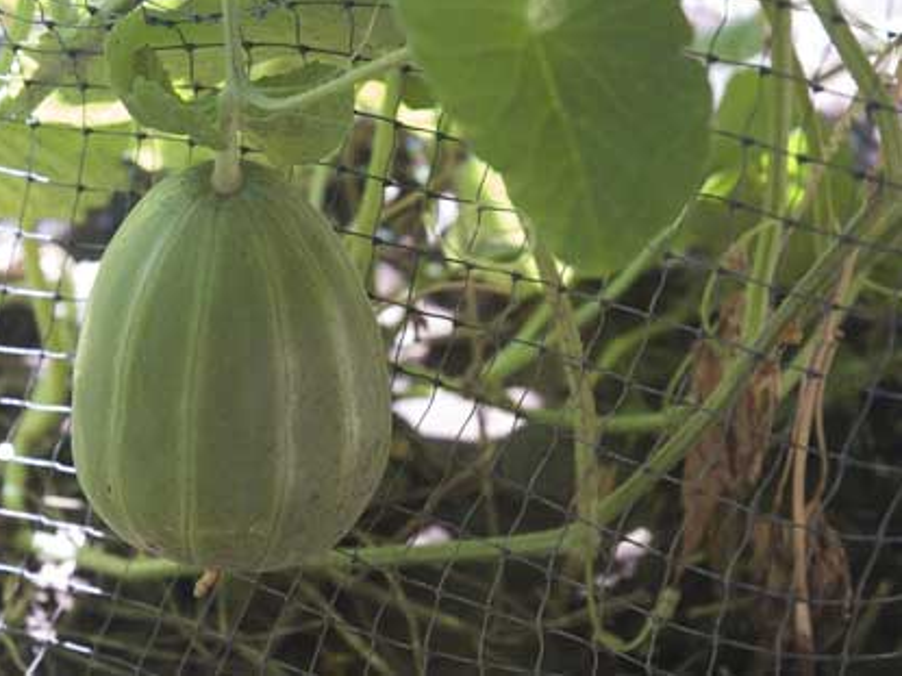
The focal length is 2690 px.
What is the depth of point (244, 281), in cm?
94.9
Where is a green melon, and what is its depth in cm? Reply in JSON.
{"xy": [229, 377], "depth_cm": 95.1}
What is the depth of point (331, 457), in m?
0.966
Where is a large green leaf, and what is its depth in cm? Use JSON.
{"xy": [7, 151], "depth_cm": 128.9}
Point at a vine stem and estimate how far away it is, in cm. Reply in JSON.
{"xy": [46, 372], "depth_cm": 139.7}
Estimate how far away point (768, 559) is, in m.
1.232
